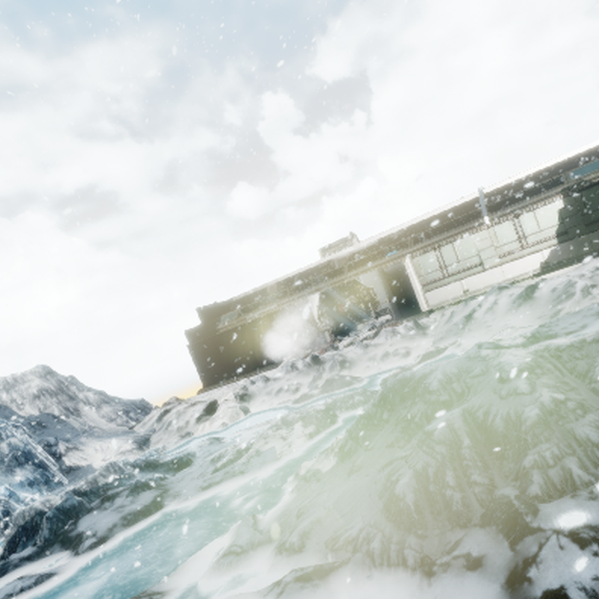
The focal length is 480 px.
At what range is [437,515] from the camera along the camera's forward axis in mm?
5485

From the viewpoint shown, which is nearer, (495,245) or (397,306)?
(495,245)

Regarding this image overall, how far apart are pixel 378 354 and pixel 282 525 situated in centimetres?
1249

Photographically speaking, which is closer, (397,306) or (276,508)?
(276,508)

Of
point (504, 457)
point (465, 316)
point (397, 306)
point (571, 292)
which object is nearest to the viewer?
point (504, 457)

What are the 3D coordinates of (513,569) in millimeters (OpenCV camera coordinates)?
(2083, 2630, 4345)

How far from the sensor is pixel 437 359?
54.3ft

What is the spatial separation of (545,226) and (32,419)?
84.0 ft

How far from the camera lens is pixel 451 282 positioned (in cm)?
2205

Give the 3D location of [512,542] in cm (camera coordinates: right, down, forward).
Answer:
(218, 249, 460)

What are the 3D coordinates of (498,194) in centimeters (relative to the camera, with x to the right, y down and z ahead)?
(962, -496, 2297)

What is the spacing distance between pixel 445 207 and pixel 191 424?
16.3 meters

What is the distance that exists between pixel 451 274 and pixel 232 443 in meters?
12.6

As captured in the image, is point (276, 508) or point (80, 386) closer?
point (276, 508)

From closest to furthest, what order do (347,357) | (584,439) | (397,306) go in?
(584,439), (347,357), (397,306)

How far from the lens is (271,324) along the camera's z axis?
26.5 m

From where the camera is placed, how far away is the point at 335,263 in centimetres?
2704

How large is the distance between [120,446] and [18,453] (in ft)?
12.7

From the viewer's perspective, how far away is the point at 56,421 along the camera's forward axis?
81.1 feet

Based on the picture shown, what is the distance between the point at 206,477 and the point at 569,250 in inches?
669

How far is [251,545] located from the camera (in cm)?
741

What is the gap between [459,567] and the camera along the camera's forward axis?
4.75 metres

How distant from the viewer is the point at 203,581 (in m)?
7.15
